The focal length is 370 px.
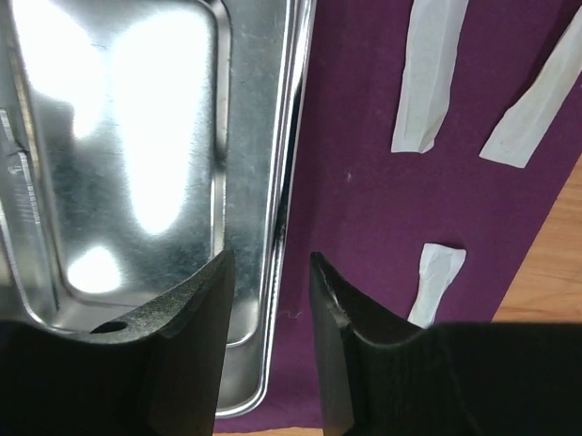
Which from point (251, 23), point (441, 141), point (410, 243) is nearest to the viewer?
point (251, 23)

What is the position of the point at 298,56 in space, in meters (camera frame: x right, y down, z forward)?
(0.003, -0.066, 0.148)

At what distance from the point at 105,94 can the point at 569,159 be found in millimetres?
220

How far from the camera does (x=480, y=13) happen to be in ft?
0.485

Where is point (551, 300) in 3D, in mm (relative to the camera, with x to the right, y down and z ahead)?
(158, 50, 222)

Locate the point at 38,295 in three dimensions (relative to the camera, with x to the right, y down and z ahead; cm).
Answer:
(-14.4, 4.4, 20.5)

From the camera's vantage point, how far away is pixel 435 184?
183 mm

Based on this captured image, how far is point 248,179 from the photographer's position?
0.179 metres

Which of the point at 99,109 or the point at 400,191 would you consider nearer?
the point at 99,109

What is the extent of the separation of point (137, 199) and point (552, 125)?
20.3 cm

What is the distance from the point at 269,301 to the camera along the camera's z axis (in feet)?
0.687

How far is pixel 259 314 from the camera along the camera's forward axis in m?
0.217

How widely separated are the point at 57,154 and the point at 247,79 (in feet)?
0.322

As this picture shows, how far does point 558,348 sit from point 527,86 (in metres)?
0.168

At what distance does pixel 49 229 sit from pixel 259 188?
0.115 m

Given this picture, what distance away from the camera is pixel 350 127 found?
169 millimetres

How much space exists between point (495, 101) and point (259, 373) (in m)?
0.186

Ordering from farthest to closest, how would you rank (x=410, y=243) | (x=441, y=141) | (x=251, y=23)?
(x=410, y=243), (x=441, y=141), (x=251, y=23)

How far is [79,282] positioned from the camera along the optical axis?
0.209 metres

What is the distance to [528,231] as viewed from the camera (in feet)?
0.648

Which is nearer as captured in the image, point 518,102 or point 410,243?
point 518,102

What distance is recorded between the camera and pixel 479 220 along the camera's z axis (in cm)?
19.3

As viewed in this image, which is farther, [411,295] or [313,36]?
[411,295]
